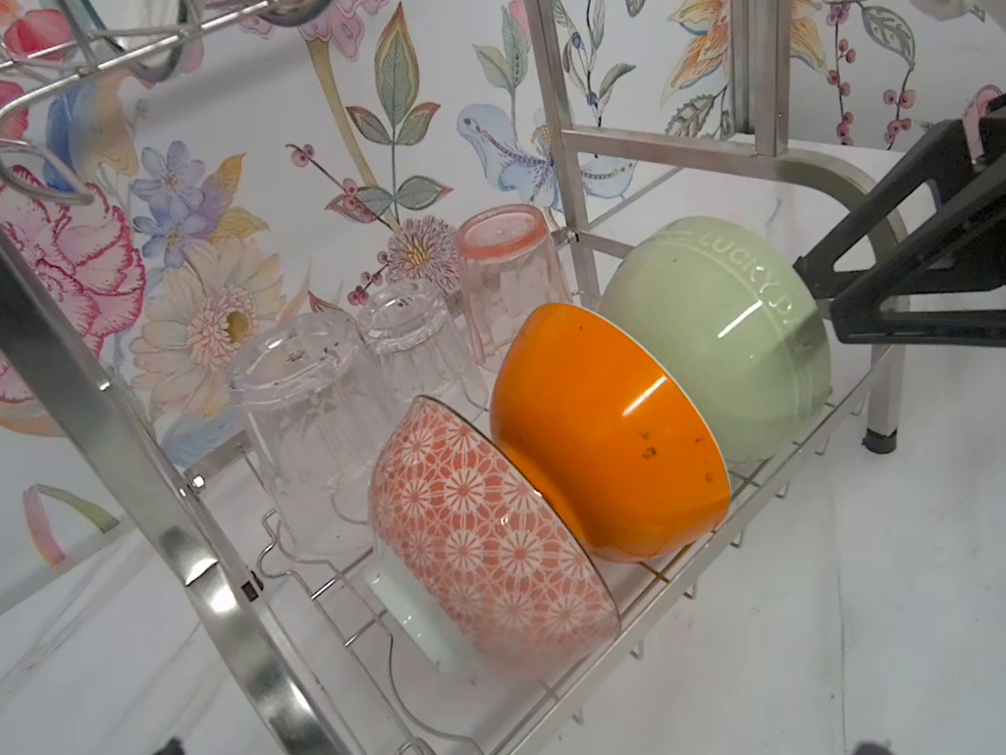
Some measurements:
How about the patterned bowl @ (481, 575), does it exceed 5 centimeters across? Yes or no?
yes
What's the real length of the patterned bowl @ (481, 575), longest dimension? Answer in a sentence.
Taking its longest dimension, the patterned bowl @ (481, 575) measures about 9.5 centimeters.
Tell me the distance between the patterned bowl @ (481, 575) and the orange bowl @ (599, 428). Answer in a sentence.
A straight line from the patterned bowl @ (481, 575) to the orange bowl @ (599, 428) would be 6.6 centimeters long.
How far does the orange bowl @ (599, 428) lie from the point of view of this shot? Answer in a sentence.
In camera coordinates, the orange bowl @ (599, 428) has a depth of 24.2 centimeters.
